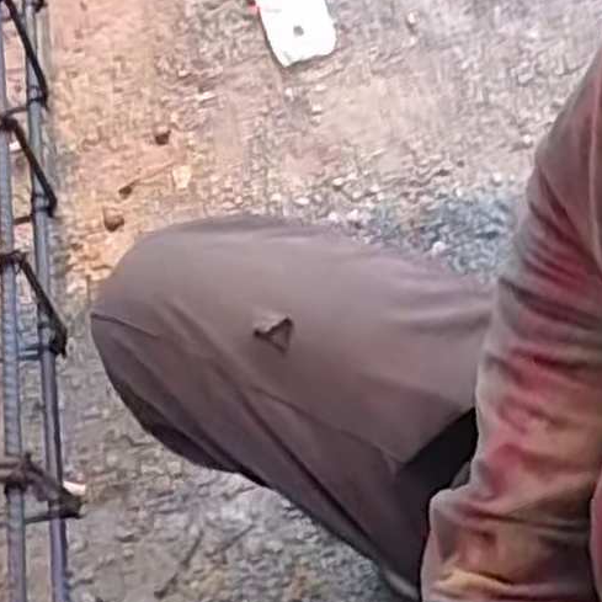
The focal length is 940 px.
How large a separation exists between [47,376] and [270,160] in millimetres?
391

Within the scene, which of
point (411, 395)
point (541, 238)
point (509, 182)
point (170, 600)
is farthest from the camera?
point (509, 182)

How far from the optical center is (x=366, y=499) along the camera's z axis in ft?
1.719

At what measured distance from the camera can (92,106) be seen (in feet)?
3.131

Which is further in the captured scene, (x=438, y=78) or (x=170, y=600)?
(x=438, y=78)

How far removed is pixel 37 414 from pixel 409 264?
16.22 inches

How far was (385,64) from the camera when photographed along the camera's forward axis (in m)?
0.965

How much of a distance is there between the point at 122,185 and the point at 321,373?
1.536 ft

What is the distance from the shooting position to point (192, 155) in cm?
92.9

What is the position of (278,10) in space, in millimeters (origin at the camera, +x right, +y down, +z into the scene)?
(-24, -306, 979)

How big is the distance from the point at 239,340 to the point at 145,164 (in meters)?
0.453

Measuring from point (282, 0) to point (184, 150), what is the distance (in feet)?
0.662

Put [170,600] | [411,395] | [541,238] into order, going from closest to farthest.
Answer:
[541,238] → [411,395] → [170,600]

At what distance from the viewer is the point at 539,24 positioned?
0.975 metres

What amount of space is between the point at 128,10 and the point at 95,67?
0.078 meters

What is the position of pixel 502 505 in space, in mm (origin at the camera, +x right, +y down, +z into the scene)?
(87, 88, 413)

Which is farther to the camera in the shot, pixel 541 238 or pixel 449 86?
pixel 449 86

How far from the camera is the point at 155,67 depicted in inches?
38.17

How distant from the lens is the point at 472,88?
95.3 cm

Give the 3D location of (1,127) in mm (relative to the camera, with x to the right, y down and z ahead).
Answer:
(-190, -110, 584)

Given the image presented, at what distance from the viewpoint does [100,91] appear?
96.0cm

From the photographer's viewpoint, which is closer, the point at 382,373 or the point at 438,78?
the point at 382,373

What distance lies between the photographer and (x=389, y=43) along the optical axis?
977 mm
